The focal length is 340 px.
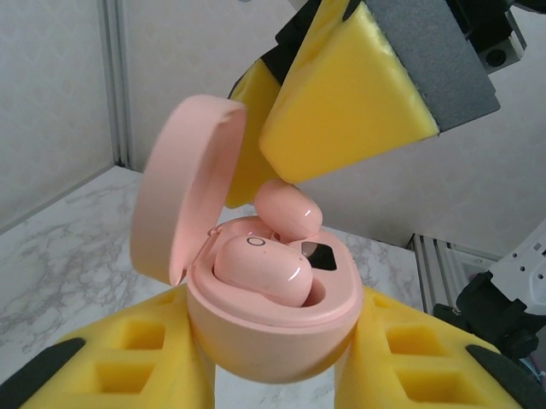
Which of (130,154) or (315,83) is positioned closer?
(315,83)

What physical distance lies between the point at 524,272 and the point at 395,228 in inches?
15.32

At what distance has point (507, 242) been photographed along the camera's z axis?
2.332ft

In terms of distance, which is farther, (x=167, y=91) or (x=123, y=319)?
(x=167, y=91)

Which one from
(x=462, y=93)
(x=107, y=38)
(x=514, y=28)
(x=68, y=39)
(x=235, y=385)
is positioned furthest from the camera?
(x=107, y=38)

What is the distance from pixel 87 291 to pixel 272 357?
1.675ft

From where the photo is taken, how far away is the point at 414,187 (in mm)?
704

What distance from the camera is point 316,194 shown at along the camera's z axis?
30.50 inches

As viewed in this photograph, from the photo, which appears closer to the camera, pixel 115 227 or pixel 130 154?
pixel 115 227

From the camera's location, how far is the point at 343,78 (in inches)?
2.88

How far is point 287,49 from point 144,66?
0.694 m

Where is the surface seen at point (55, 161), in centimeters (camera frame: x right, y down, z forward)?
(-43.1, -8.6, 66.5)

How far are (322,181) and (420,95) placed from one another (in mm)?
682

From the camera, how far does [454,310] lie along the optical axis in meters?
0.557

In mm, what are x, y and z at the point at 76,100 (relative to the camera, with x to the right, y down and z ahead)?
(-393, -209, 671)

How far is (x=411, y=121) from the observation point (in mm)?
77

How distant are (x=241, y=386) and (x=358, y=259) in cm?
33.8

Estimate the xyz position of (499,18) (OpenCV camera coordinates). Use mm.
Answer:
(76, -62, 110)

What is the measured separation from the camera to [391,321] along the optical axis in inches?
2.69

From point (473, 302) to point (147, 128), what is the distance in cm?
74.9

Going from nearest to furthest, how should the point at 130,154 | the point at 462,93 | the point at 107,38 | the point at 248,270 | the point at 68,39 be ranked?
the point at 248,270 < the point at 462,93 < the point at 68,39 < the point at 107,38 < the point at 130,154

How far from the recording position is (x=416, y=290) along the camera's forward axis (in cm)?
59.6

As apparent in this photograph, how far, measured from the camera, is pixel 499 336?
391mm
